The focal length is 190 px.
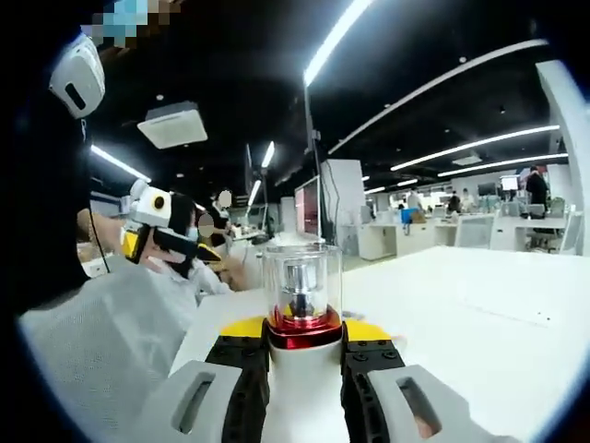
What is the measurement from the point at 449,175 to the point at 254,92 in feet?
18.366

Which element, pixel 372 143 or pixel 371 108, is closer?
pixel 371 108

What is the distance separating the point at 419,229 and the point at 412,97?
206.3 cm

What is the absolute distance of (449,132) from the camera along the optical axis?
2.998 metres

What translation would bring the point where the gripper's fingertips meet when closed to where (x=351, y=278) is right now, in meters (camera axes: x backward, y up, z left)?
(-0.529, -0.114, -0.147)

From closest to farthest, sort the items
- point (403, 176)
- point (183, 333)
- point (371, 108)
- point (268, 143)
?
point (183, 333) < point (371, 108) < point (268, 143) < point (403, 176)

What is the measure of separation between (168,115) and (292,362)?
2.868 metres

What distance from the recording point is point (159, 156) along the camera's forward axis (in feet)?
9.817

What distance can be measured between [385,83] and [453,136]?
247.4cm

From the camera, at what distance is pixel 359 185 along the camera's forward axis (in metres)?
4.660

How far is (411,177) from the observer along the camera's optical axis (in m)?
4.999

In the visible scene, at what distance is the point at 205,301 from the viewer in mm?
523

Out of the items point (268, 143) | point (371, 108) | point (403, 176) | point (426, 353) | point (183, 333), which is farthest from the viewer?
point (403, 176)

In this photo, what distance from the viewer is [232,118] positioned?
2600 mm

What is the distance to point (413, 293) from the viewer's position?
432mm

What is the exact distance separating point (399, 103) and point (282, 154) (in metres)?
2.748

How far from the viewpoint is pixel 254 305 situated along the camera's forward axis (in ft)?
1.622

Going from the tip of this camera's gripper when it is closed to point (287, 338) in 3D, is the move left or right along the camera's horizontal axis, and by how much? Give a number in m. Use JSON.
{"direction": "left", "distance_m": 0.021}

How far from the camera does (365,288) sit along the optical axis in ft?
1.764

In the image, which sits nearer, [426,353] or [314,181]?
[426,353]

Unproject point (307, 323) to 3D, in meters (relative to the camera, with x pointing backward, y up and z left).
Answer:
(-0.088, -0.046, 0.000)

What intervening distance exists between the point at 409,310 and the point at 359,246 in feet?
11.941

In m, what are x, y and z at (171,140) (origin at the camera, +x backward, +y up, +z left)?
(-2.303, 1.426, 2.169)

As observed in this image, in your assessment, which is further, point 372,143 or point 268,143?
point 372,143

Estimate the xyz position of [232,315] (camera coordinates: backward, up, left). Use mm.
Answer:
(-433, -215, 187)

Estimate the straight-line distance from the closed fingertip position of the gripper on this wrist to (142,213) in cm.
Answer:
31.0

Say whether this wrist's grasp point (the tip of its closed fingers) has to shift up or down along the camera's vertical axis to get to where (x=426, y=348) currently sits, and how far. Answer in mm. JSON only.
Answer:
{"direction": "down", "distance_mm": 130}
